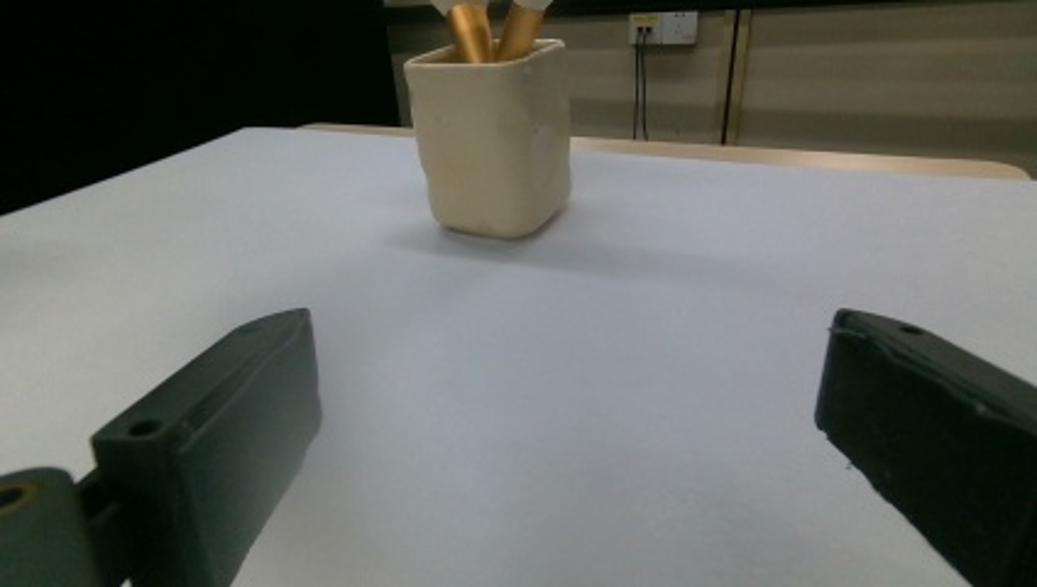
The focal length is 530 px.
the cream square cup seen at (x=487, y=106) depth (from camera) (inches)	11.5
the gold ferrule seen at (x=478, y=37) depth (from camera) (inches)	13.1
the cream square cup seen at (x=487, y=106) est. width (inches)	3.7
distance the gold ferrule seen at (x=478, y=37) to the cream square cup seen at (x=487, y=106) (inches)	2.9
